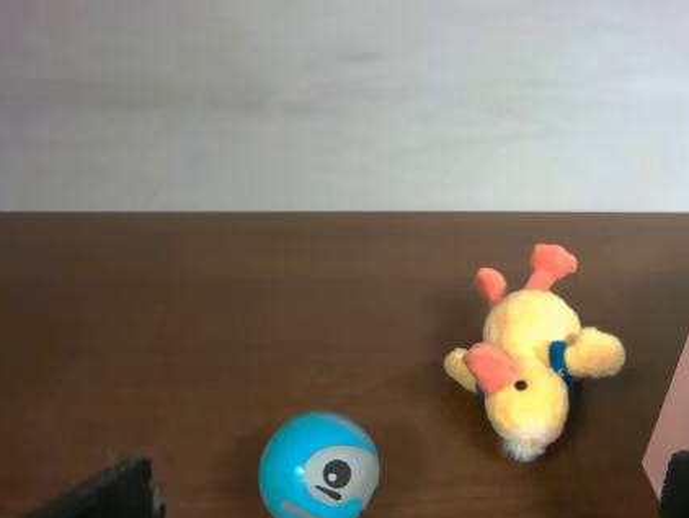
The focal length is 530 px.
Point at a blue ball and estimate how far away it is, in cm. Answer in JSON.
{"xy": [319, 466], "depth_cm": 24.0}
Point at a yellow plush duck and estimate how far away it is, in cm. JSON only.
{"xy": [536, 352], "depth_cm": 32.7}
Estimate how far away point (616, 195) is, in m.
0.625
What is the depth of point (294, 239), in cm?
55.3
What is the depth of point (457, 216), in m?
0.614
